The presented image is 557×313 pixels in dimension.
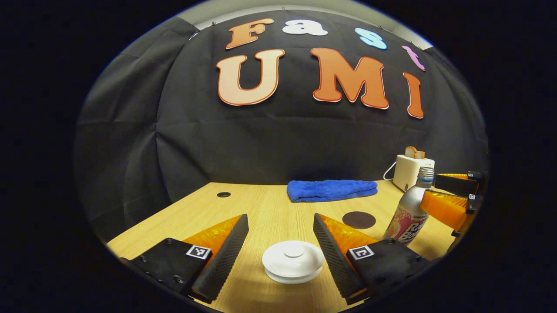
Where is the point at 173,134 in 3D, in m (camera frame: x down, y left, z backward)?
(-0.143, 0.522, -0.533)

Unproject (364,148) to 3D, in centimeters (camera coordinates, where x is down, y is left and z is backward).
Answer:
(-5.8, -37.5, -53.3)

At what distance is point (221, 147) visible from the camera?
605mm

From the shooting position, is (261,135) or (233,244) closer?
(233,244)

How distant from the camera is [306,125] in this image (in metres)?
0.55

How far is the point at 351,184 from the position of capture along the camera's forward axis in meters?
0.52

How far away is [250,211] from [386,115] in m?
0.71

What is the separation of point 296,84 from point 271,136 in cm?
27.8

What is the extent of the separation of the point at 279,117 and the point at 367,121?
383 mm

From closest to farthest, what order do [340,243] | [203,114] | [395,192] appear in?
[340,243] → [395,192] → [203,114]

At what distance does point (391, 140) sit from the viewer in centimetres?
49.5

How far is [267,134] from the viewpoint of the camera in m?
0.57

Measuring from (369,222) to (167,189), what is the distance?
0.91 m

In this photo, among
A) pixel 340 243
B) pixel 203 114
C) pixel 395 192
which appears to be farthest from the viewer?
pixel 203 114

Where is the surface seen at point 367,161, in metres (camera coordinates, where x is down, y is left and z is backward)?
(0.012, -0.410, -0.552)

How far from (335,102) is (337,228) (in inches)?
21.60

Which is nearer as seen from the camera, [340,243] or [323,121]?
[340,243]

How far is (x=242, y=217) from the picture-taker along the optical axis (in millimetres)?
138

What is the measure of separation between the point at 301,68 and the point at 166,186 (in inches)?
37.15

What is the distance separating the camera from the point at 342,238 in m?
0.09

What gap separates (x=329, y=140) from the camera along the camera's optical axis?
55.6cm

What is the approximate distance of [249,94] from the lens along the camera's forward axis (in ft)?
1.74

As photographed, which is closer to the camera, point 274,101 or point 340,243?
point 340,243
